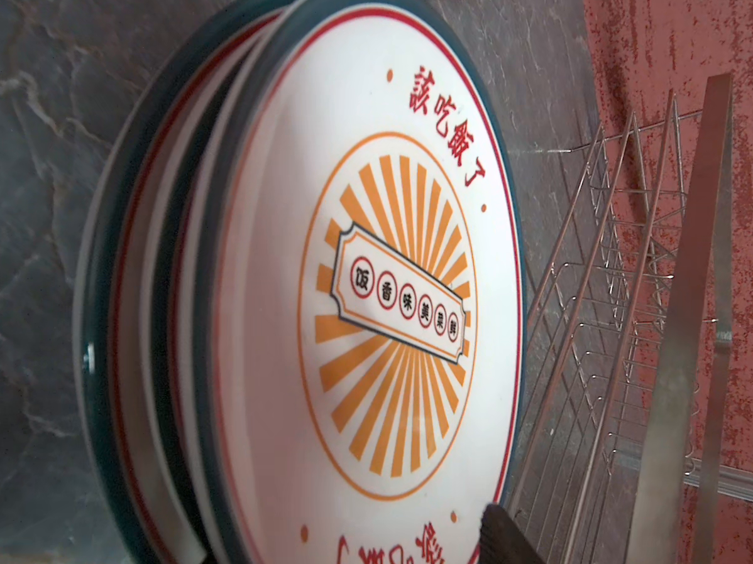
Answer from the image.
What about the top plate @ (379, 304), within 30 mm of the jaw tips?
No
